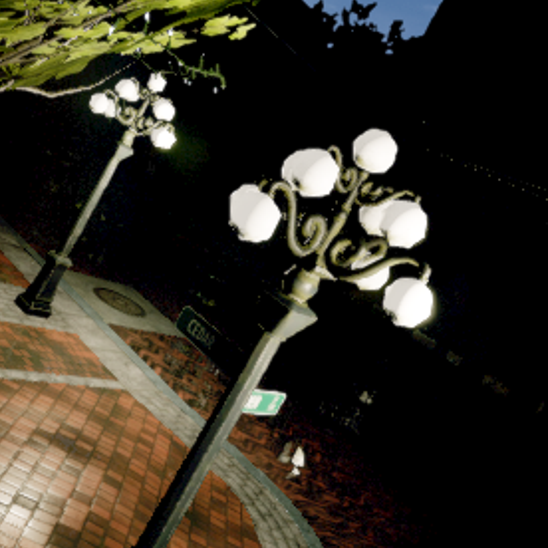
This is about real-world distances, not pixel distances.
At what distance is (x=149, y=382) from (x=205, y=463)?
5.28 meters

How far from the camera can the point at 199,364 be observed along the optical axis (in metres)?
11.1

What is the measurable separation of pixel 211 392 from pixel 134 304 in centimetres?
293

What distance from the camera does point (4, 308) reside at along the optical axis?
8489mm

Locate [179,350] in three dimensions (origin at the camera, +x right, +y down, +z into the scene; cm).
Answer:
(-164, 126, 1121)

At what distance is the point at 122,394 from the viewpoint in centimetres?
805

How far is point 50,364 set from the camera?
7760 mm

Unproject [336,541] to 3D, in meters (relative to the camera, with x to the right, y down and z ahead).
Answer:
(0.74, 3.12, 7.86)

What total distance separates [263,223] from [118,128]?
105 ft

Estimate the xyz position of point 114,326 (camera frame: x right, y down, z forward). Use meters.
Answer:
(-2.62, 0.80, 10.56)

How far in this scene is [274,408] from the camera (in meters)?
4.31

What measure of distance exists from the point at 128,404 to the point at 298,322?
191 inches

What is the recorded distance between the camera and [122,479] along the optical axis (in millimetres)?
6314

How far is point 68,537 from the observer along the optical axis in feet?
17.0

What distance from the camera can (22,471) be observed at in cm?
560

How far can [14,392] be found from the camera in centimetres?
674
